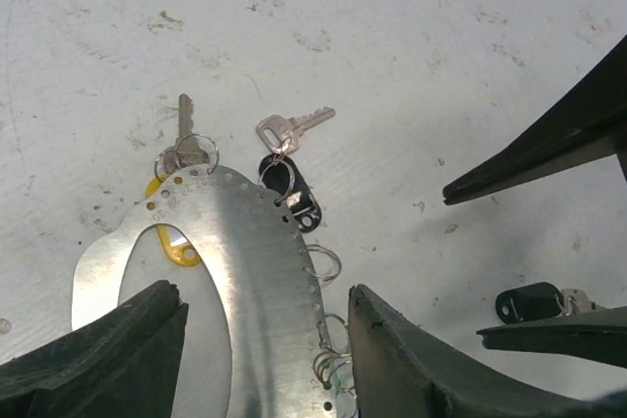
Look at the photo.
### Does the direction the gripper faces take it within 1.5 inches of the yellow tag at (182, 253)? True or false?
False.

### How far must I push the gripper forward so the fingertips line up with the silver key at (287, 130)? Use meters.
It's 0.149 meters.

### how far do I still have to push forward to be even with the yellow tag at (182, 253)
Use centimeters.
Around 6.9 centimeters to go.

